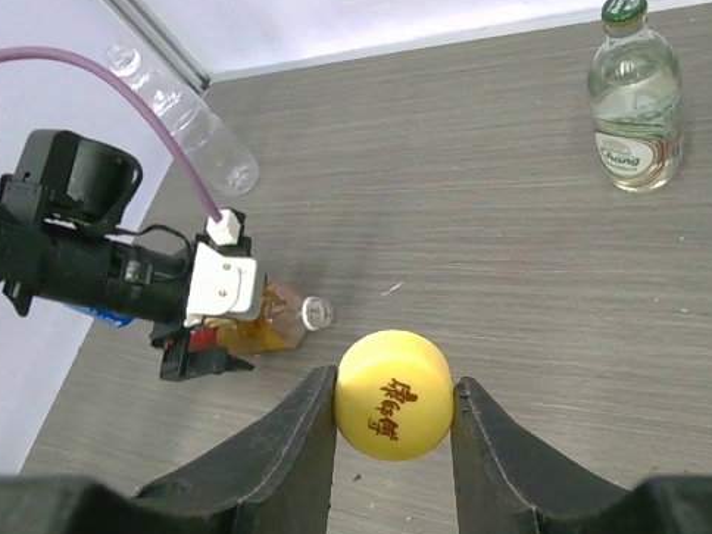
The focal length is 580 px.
1. Quick one: is the yellow cap at <393, 403> under 60 millimetres wide?
Yes.
2. how far apart the bottle at <634, 84> and the yellow cap at <393, 403>
Report lengths in millimeters. Reply in plain English.
Somewhere around 360 millimetres.
